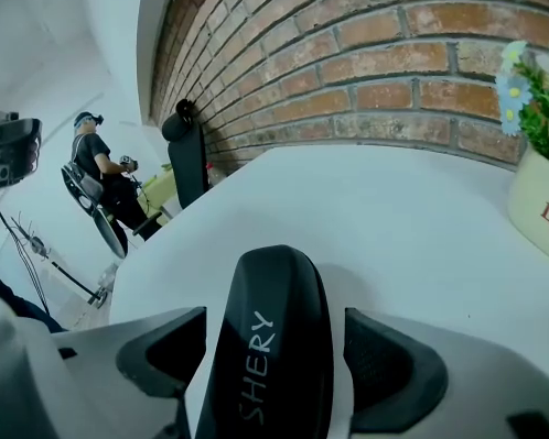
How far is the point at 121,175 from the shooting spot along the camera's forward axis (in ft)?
3.378

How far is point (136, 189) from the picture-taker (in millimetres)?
1140

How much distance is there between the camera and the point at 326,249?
6.99 inches

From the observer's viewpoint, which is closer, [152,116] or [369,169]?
[369,169]

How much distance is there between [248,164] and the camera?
50.9cm

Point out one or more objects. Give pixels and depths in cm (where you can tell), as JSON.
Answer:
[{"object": "black oval case", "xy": [264, 379]}, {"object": "white table", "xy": [390, 202], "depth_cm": 18.9}, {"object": "person", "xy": [94, 158]}]

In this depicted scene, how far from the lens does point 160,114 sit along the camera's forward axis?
1.291 metres

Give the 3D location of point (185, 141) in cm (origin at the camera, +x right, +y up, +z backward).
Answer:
(-47.6, 43.2, -79.9)

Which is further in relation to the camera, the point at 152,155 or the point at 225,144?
the point at 152,155

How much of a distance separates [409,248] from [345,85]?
0.320 m

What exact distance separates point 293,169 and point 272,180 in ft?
0.173

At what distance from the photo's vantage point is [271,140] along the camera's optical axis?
1.758 feet

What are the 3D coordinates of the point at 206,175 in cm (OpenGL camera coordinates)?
(-33.0, 21.9, -77.0)

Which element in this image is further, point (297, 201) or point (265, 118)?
point (265, 118)

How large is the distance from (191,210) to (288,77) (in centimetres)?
41.1

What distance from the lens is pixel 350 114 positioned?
0.306 m

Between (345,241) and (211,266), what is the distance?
0.181 m

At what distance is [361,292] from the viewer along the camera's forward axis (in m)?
0.130
